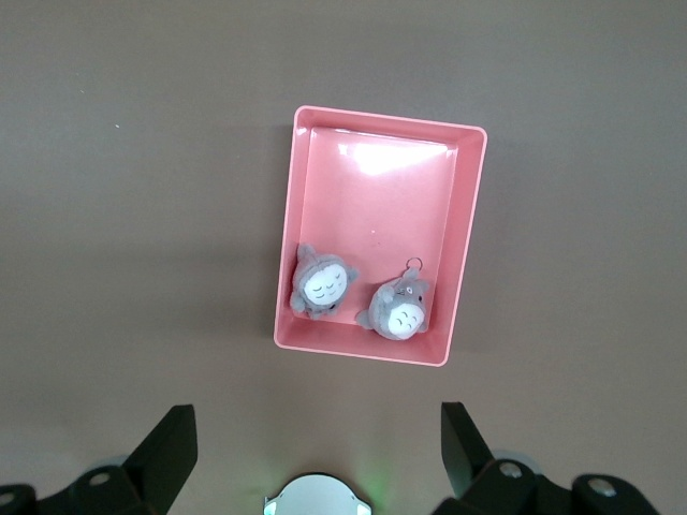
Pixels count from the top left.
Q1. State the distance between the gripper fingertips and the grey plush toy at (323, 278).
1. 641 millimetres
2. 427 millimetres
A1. 2

